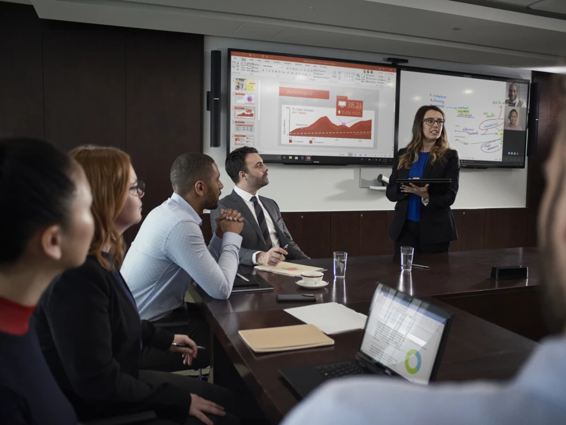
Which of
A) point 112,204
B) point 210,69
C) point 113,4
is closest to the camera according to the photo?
point 112,204

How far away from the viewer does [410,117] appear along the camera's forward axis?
16.3 ft

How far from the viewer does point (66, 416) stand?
955 mm

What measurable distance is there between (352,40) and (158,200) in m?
2.37

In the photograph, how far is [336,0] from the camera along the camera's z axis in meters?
3.41

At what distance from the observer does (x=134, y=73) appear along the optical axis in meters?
4.12

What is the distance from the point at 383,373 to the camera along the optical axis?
1.11 metres

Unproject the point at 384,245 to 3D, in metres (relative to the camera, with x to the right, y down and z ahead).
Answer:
(1.12, 0.36, 4.99)

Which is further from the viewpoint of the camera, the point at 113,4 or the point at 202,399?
the point at 113,4

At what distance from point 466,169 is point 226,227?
400cm

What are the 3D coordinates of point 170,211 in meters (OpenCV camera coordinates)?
(-0.49, 0.00, 1.99)

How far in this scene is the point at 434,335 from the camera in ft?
3.27

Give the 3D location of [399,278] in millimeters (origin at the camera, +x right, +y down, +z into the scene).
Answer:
(576, 322, 2236)

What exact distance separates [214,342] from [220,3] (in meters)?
2.65

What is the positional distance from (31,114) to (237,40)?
6.30 feet

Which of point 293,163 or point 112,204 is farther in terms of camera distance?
point 293,163

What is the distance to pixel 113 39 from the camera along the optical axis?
13.2ft

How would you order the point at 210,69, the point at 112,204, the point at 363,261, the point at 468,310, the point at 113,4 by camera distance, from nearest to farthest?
the point at 112,204
the point at 468,310
the point at 363,261
the point at 113,4
the point at 210,69

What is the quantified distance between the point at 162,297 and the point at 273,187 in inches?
106

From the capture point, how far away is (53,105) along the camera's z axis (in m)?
3.96

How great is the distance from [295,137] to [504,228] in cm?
289

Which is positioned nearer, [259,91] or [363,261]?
[363,261]

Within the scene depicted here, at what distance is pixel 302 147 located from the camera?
4625 mm
